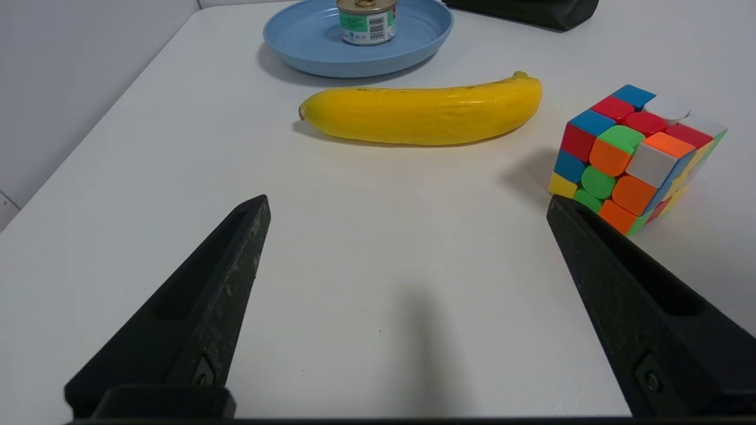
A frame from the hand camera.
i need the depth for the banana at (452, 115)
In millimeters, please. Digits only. 266
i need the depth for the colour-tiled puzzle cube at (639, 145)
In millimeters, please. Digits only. 182
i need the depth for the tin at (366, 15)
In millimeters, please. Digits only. 387
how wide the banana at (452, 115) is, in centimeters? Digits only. 4.0
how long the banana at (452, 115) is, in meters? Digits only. 0.171
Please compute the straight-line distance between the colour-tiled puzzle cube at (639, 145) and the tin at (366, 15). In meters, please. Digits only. 0.299
